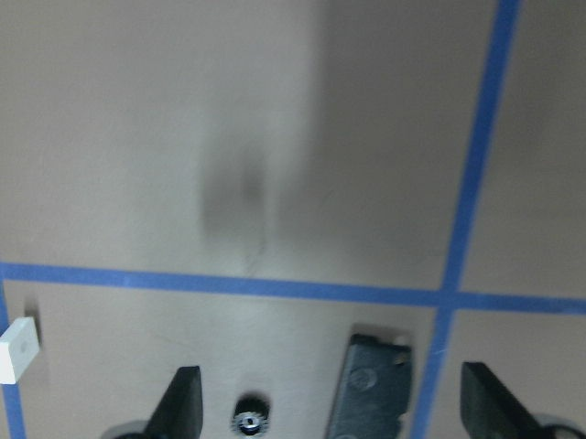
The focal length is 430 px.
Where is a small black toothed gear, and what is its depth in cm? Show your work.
Location: (251, 412)
Endpoints: (233, 416), (267, 416)
Size in pixels = 267 − 233 = 34 px
Physical size ≈ 2.1 cm
Distance from the camera = focal length × physical size / size in pixels = 430 × 2.1 / 34 = 26.6 cm
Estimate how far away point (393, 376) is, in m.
0.243
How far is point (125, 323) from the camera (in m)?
0.242
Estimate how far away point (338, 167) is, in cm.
21.5
